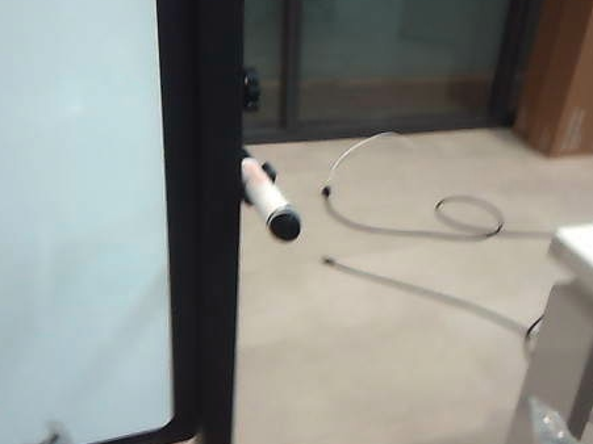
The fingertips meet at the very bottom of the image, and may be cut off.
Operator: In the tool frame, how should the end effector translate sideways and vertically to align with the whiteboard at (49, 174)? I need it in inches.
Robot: left 5.5; down 2.1
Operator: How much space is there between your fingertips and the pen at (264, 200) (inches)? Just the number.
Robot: 8.1
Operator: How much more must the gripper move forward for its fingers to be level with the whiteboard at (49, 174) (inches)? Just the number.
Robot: 7.3
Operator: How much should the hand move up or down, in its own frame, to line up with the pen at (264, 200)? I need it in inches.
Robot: down 2.7
